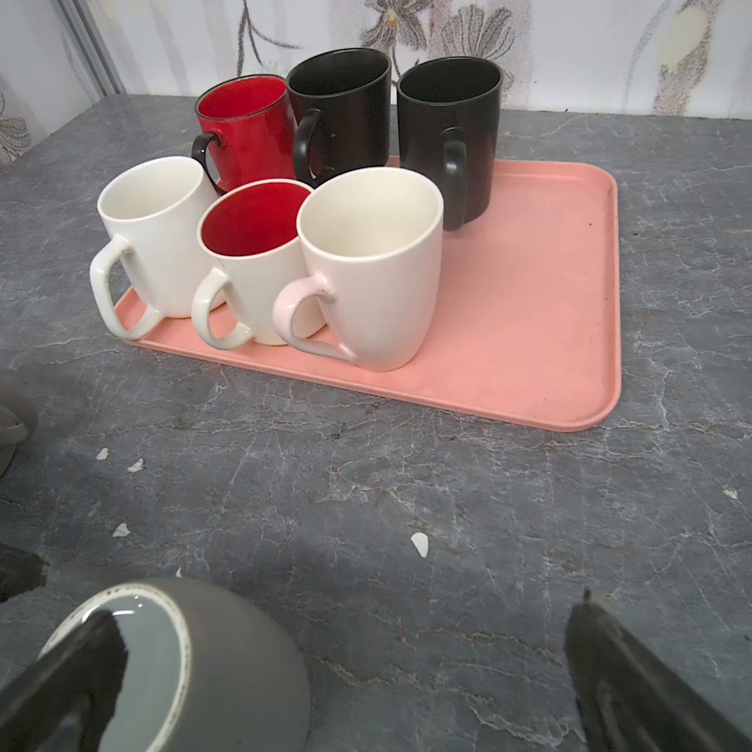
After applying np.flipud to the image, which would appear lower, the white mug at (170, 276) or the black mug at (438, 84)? The black mug.
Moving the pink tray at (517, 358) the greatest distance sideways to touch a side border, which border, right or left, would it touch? Left.
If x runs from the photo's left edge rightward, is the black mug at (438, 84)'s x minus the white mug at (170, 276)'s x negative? No.
